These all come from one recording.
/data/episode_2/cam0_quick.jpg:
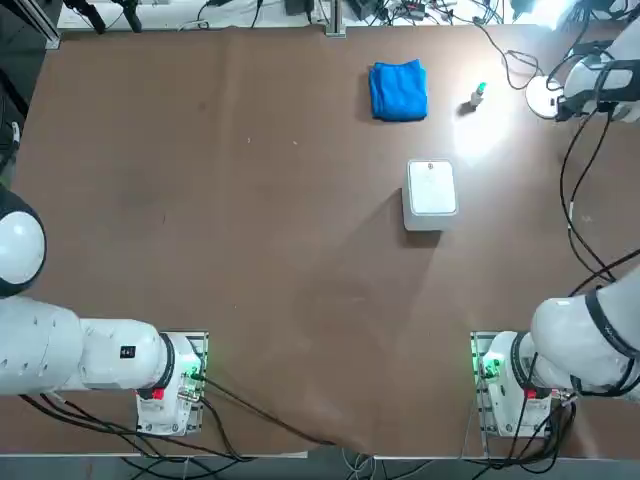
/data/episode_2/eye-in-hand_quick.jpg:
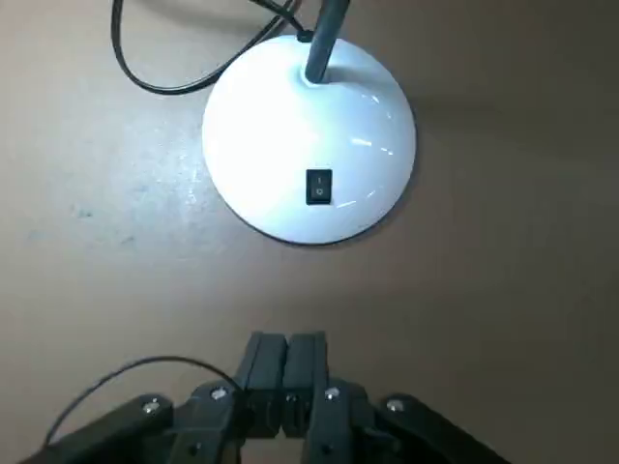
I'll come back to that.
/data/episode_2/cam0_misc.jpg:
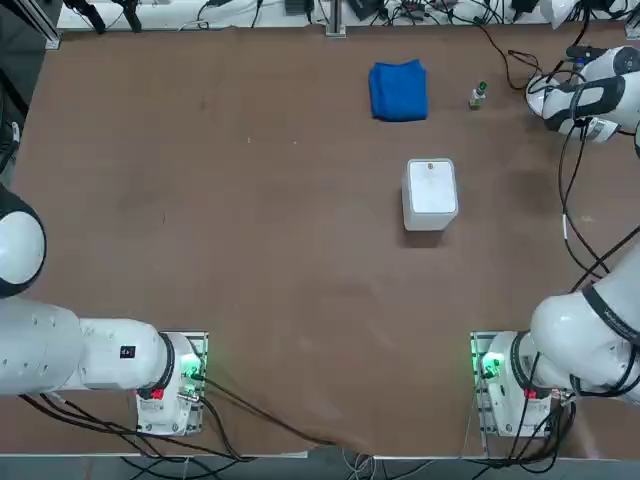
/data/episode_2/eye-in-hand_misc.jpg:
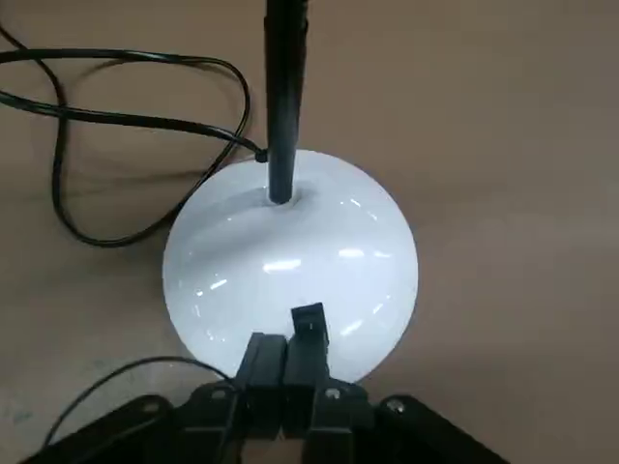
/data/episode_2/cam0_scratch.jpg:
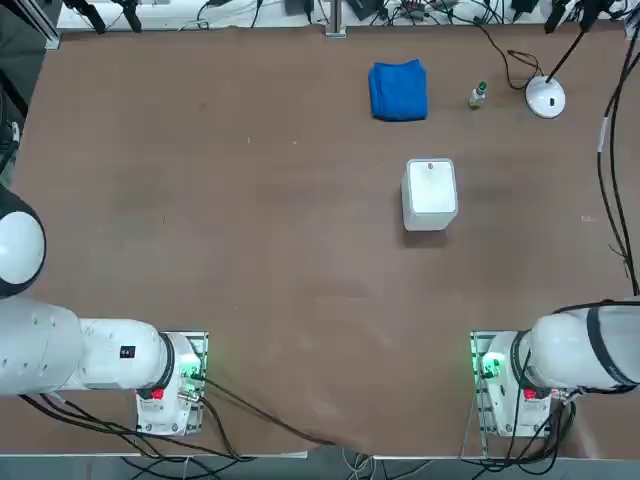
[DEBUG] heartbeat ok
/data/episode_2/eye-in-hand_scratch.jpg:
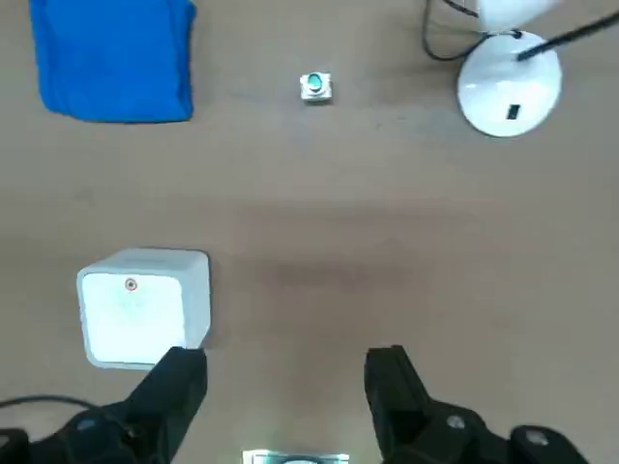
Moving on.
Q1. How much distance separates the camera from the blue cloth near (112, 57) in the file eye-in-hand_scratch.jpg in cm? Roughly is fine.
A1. 50 centimeters.

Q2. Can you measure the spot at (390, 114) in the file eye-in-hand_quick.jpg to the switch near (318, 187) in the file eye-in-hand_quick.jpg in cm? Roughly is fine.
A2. I get 8 centimeters.

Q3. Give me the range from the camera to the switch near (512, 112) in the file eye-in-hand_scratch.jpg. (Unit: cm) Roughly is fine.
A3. Around 51 centimeters.

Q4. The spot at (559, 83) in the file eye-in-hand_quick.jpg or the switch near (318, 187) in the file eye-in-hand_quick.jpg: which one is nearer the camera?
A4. The switch near (318, 187) in the file eye-in-hand_quick.jpg is the nearer one.

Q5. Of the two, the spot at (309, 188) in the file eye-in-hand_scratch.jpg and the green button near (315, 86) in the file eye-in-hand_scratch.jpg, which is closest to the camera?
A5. The green button near (315, 86) in the file eye-in-hand_scratch.jpg is closer.

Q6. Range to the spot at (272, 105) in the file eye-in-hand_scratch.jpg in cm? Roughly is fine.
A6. 54 centimeters, roughly.

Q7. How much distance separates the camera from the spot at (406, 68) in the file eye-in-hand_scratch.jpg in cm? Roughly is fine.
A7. It's about 53 centimeters away.

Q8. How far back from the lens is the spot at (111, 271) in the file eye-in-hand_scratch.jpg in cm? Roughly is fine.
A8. That's 49 centimeters.

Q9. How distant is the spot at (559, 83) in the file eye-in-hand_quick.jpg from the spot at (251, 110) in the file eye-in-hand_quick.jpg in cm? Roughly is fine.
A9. 23 centimeters

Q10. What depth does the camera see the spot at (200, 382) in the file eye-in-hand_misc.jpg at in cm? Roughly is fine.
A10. Approximately 19 centimeters.

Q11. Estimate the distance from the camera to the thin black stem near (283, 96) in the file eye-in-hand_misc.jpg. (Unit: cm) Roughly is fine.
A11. I'd estimate 12 centimeters.

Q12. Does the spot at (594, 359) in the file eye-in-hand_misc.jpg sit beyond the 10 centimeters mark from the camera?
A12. yes

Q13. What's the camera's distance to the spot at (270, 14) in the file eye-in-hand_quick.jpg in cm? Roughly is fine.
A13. That's 25 centimeters.

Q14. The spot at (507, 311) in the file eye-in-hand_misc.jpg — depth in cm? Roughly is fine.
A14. Its depth is about 22 centimeters.

